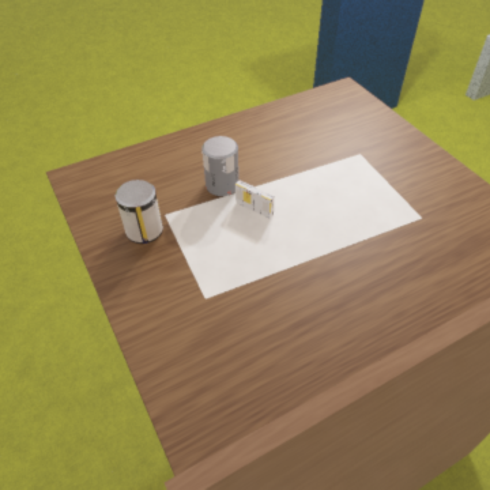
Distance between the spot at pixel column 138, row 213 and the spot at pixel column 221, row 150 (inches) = 9
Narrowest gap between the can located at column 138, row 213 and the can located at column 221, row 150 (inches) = 5
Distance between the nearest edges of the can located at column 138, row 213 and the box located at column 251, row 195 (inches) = 6
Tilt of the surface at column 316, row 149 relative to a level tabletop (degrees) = 0
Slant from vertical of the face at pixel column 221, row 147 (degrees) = 90
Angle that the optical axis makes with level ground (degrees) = 49
